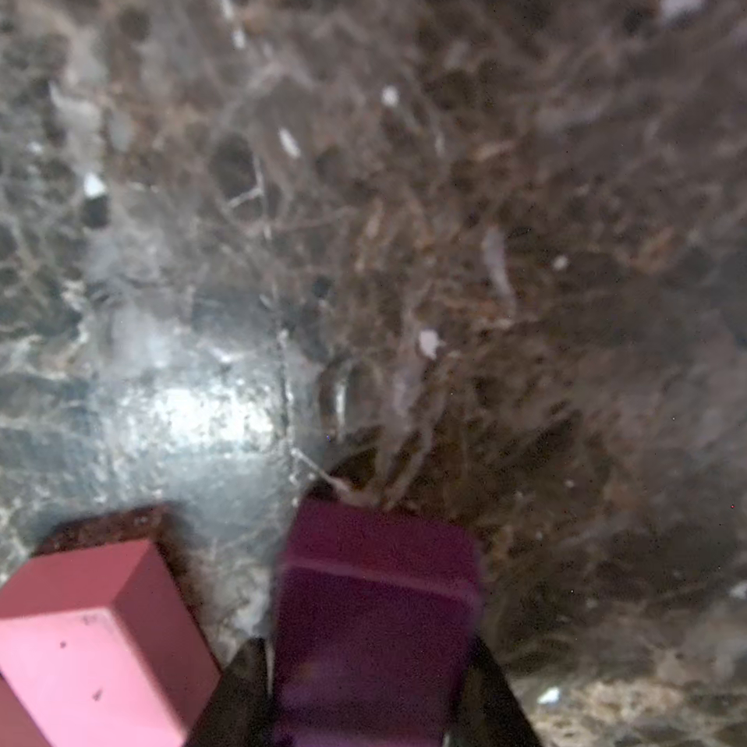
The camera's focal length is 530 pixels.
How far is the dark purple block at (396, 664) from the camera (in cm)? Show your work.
True span ≈ 2.9 cm
Opposite edges: (274, 655), (463, 669)
Span in pixels = √((463 − 274)² + (669 − 655)²) = 190 px
Distance from the camera = focal length × true span ÷ span in pixels = 530 × 2.9 ÷ 190 = 8.1 cm
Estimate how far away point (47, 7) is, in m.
0.064
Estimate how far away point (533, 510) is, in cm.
8.2
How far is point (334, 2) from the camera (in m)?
0.060
